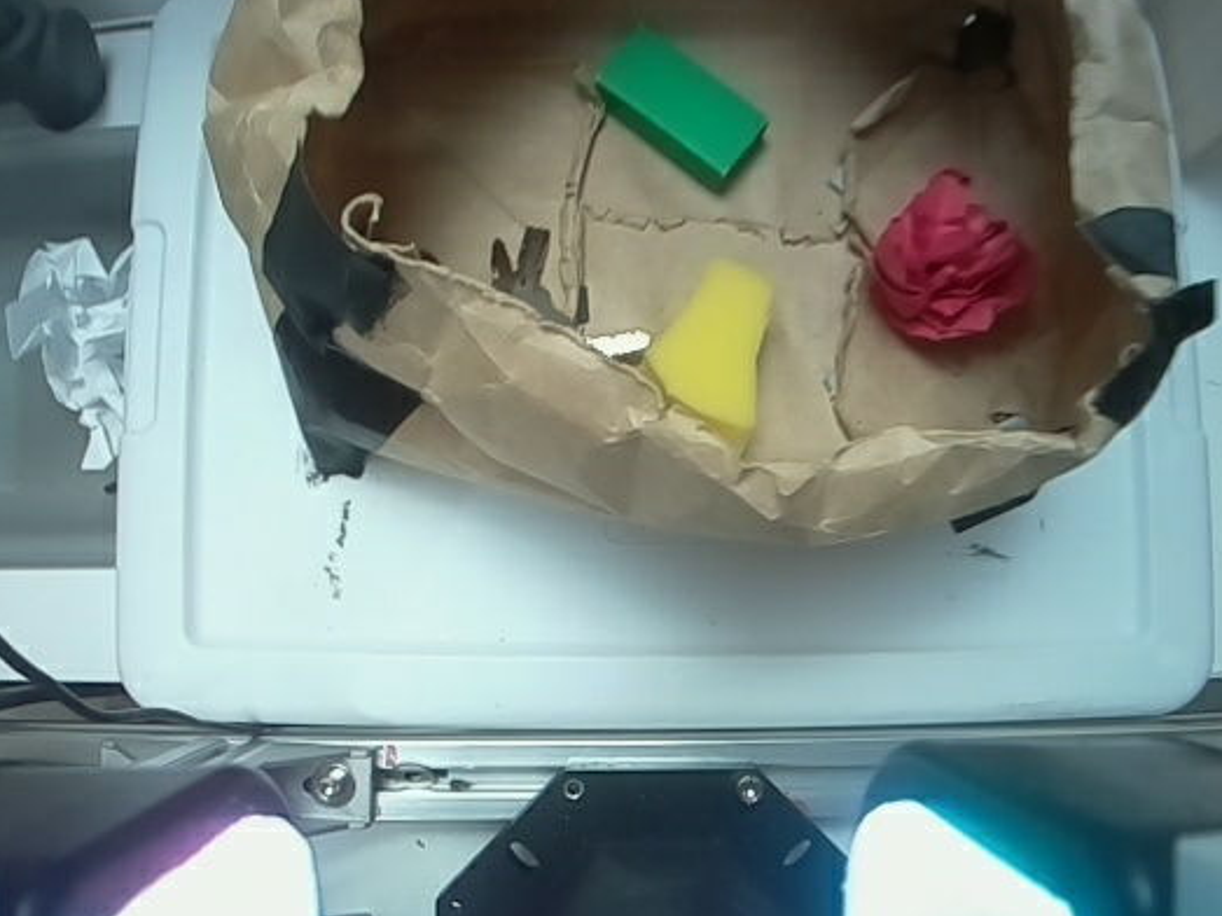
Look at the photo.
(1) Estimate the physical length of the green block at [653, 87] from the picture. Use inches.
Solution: about 2.4 in
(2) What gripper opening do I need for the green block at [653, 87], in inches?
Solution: about 1.3 in
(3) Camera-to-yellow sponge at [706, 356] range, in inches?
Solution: about 10.2 in
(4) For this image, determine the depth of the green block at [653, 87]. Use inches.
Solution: about 11.0 in
